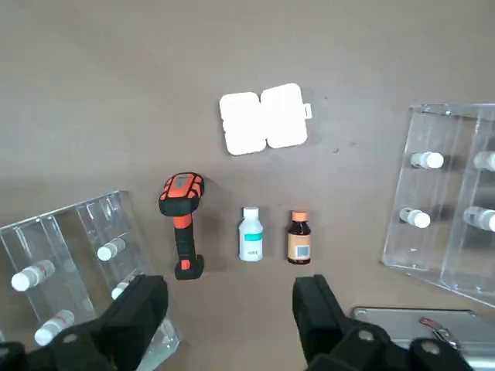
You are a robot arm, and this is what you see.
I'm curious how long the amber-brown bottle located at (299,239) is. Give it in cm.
It's about 9.9 centimeters long.

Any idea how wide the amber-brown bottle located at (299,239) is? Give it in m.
Around 0.045 meters across.

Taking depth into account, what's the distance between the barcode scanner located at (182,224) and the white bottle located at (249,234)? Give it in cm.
12.8 centimeters

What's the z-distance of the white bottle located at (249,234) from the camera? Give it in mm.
That's 558 millimeters.

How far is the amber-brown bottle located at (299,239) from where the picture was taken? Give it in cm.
I'd say 55.6 centimeters.

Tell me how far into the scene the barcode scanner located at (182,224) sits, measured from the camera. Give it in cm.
50.5 centimeters.

